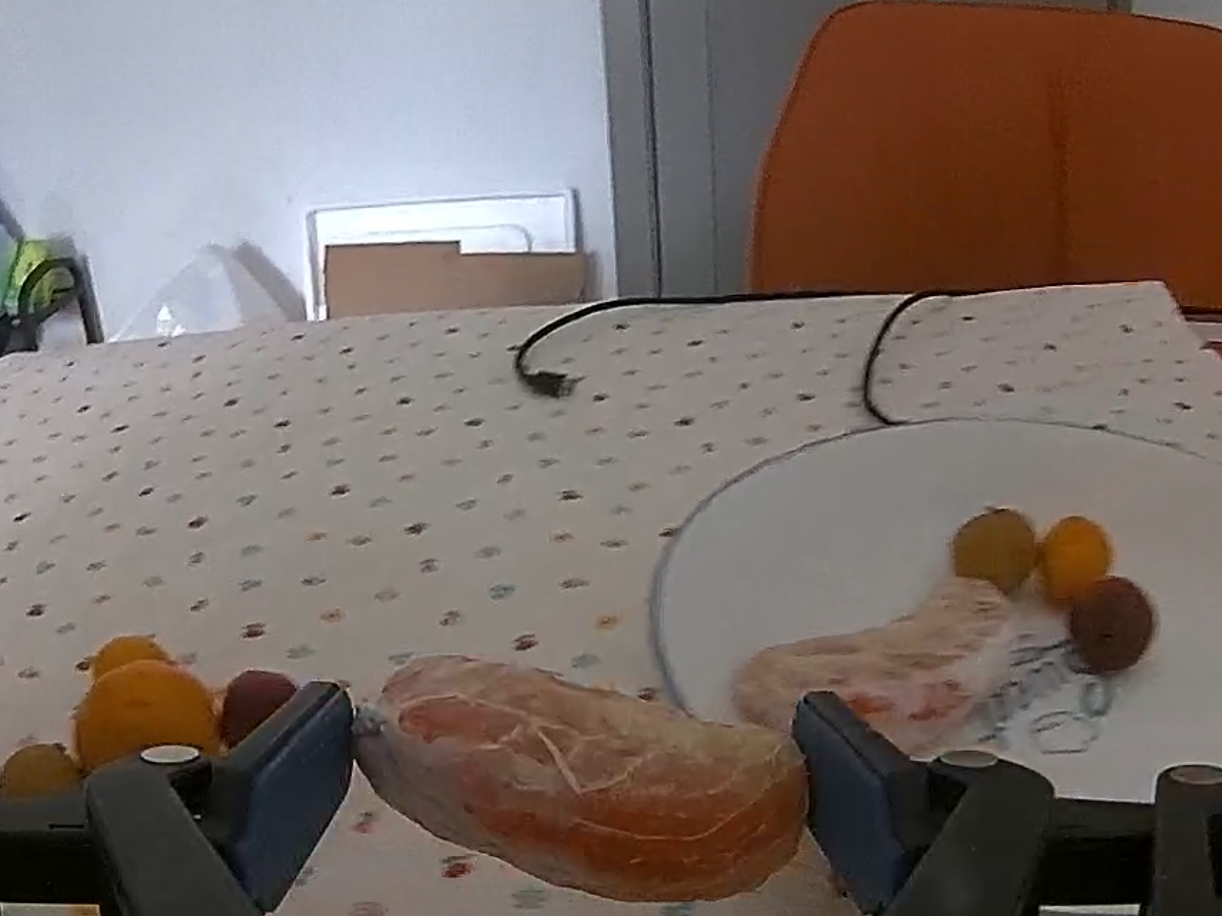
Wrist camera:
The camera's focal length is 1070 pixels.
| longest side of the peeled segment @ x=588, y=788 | 5.3 cm |
